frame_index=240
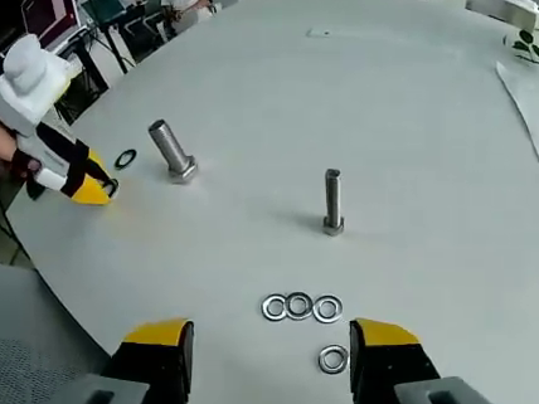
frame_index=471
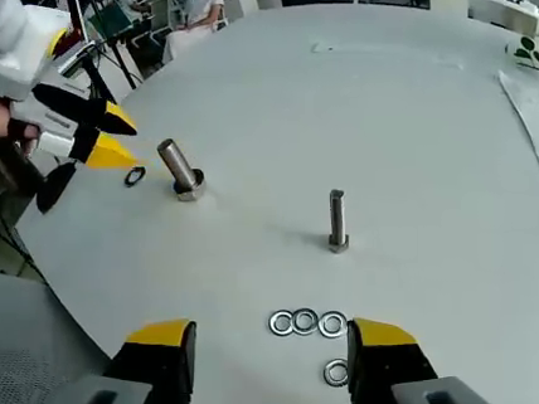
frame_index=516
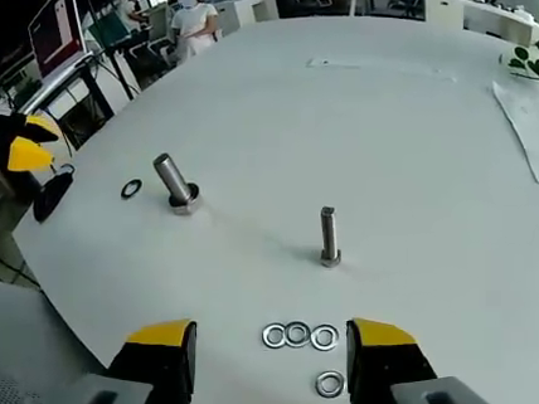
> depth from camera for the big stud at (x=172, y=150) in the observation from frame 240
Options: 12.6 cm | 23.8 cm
23.8 cm
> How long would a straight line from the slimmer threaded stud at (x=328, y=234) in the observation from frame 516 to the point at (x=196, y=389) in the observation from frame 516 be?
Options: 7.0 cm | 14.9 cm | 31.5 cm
14.9 cm
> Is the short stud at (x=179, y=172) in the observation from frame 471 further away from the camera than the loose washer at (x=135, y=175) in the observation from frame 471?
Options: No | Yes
No
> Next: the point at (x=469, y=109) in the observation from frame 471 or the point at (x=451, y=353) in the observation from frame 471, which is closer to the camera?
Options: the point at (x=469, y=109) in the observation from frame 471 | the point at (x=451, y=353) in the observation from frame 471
the point at (x=451, y=353) in the observation from frame 471
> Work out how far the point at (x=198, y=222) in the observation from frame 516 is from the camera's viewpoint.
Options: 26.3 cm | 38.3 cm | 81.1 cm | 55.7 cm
26.3 cm
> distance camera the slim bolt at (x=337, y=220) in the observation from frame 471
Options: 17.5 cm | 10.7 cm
17.5 cm
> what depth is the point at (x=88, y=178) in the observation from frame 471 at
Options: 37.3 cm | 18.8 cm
37.3 cm
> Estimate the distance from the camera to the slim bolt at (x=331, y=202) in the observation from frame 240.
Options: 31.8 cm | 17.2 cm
17.2 cm
